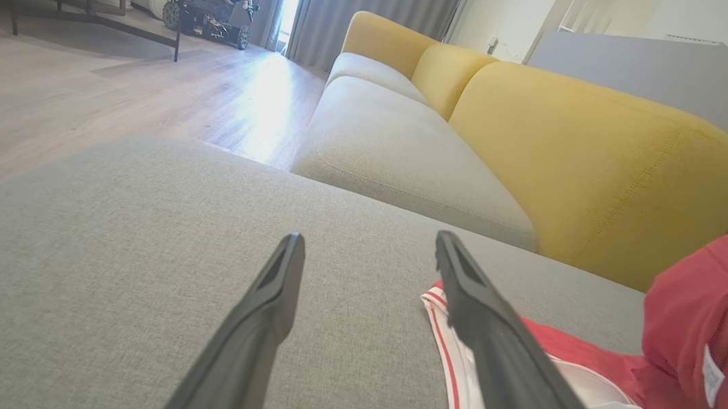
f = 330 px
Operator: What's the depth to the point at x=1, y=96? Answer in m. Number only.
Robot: 1.018
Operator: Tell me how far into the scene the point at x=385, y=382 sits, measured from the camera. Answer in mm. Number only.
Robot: 226
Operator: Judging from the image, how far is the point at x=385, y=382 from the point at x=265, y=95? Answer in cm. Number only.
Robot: 207.2
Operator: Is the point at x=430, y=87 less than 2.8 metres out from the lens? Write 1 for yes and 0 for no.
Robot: 1
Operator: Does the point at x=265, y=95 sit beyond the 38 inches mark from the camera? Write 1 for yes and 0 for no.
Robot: 1
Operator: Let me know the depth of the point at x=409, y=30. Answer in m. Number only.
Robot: 2.658
